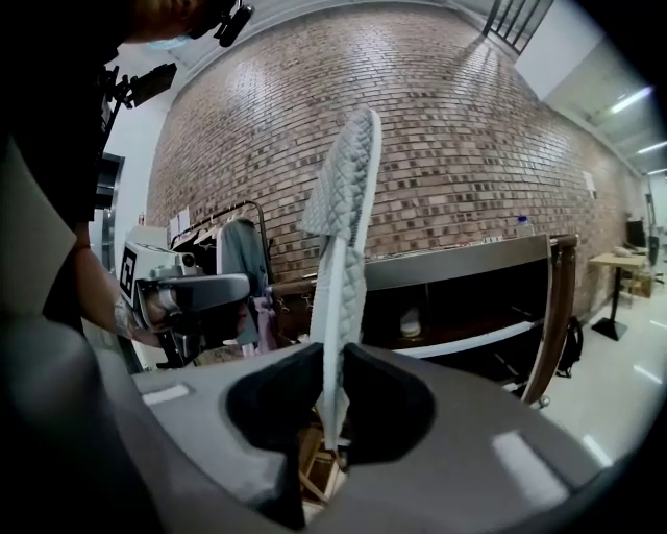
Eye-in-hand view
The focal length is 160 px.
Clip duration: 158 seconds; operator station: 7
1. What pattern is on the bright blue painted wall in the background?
The wall isn't blue paint; it's brownish brick.
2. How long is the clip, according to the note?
The clip is 158 seconds long.
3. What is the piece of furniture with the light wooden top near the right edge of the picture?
It is a small table on a dark pedestal base.
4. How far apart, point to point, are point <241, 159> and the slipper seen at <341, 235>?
~1478 millimeters
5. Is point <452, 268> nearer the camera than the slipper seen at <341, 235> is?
no
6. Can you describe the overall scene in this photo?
A wide, curved view from a gripper camera shows a pale, quilted item held upright between dark gripper pads in an indoor room. Behind it are a tall wall, a cabinet with open shelving and a rack of hanging clothes. A person is partly visible on the left, and a small table stands on a shiny pale floor at the right.
